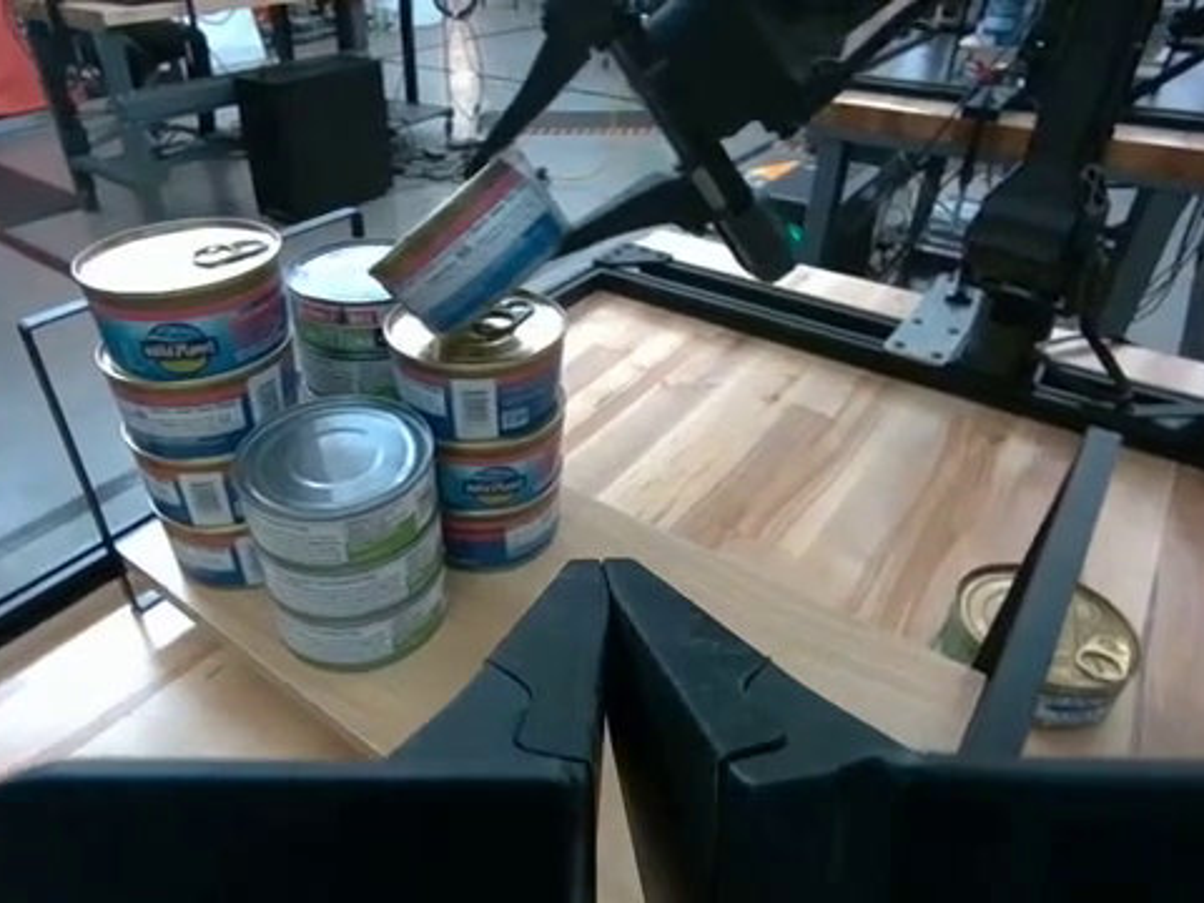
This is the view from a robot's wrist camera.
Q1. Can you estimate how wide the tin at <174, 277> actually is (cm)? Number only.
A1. 7.5

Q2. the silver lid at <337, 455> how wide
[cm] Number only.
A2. 8.2

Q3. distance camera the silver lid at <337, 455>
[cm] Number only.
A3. 34.8

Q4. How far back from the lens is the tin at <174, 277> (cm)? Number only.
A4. 33.4

